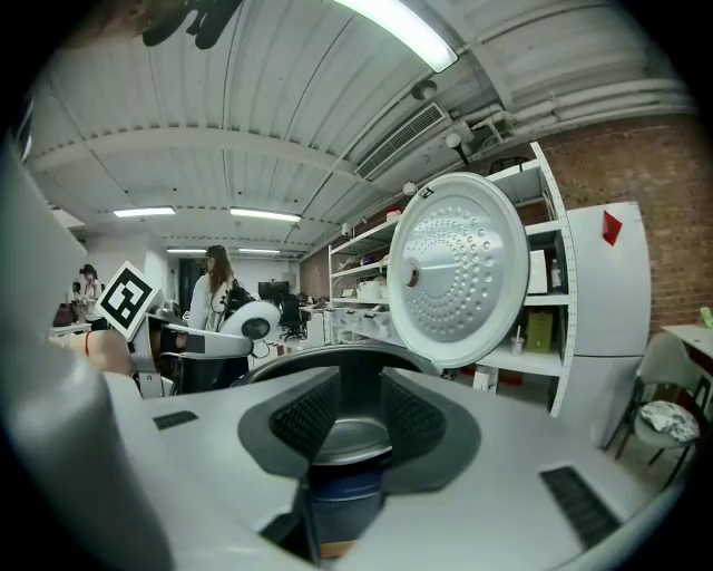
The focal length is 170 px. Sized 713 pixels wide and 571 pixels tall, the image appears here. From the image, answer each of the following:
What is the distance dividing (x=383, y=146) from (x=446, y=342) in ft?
6.667

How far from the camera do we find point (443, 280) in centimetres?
22.0

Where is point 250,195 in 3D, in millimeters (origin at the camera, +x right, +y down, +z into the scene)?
(-1919, -1569, 2389)

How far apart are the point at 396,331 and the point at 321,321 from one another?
7.051 feet

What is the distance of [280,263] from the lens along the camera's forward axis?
5.596 metres

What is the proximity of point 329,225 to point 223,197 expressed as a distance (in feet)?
7.965

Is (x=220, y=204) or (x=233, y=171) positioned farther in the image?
(x=220, y=204)

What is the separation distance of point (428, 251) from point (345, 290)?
2.744m

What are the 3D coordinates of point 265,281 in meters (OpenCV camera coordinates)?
(-3.301, -0.168, 5.357)

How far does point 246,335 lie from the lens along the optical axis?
0.901 meters

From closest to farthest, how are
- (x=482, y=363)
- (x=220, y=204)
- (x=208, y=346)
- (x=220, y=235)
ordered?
(x=208, y=346), (x=482, y=363), (x=220, y=204), (x=220, y=235)

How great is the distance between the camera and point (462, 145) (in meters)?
1.240

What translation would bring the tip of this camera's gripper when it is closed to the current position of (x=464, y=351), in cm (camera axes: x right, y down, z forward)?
(12.3, 2.1, 5.9)

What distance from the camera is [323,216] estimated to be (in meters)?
3.600

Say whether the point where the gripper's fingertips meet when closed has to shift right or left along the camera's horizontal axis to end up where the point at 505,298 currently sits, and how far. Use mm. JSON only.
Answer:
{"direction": "right", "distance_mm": 140}

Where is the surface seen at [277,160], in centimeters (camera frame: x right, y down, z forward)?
(-108.1, -164.4, 174.9)

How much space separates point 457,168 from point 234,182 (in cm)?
307.2

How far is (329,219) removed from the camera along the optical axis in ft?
12.169

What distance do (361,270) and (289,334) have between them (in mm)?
3092

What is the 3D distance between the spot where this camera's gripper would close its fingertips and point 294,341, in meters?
3.978

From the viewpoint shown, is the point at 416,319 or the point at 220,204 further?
the point at 220,204

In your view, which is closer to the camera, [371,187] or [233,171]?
[233,171]

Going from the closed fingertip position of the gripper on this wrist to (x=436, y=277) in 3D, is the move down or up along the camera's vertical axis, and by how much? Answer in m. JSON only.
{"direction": "up", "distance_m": 0.067}

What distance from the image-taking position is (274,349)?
2388 mm

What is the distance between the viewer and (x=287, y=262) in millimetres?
5752

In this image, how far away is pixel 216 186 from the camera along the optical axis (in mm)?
1942

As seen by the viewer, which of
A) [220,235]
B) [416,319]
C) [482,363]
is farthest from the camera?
[220,235]
